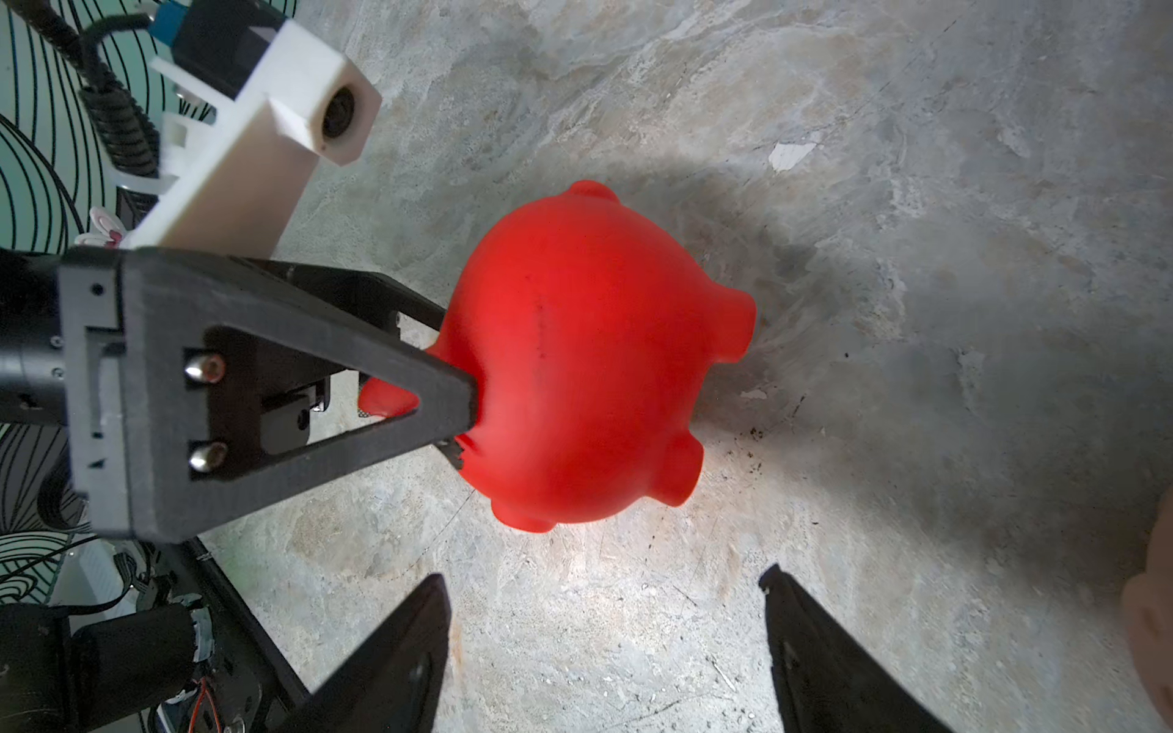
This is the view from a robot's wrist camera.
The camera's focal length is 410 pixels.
Query: To grasp the red piggy bank, what opening width is needed (cm)?
Result: 8.6
